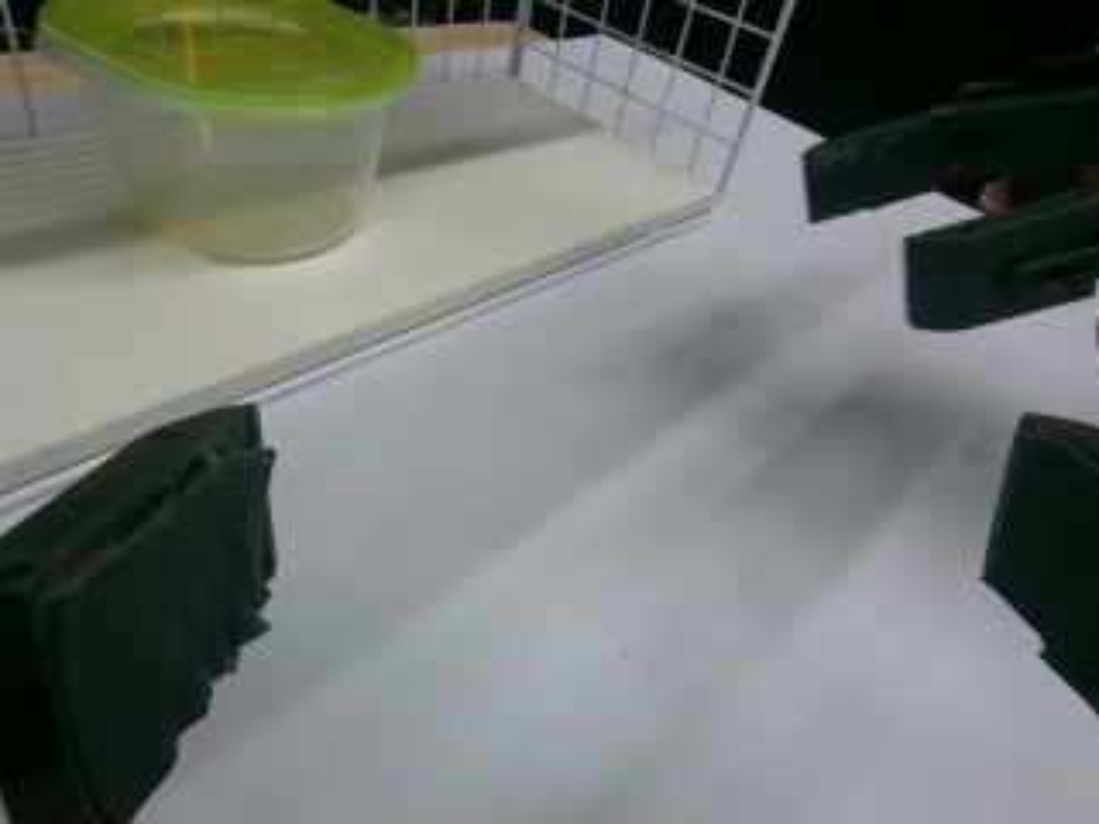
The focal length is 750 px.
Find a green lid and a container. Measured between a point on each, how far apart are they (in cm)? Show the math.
Green lid: pixel (273, 60), depth ≈ 26.5 cm
Container: pixel (242, 90), depth ≈ 20.6 cm
Difference across the image ≈ 4.0 cm
Depth difference = 26.5 - 20.6 = 5.9 cm
Straight-line distance = sqrt(difference across the image^2 + depth difference^2) = sqrt(4.0^2 + 5.9^2) = 7.1 cm
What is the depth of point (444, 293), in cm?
26.2
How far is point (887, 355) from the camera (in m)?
0.33
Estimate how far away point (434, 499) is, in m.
0.21
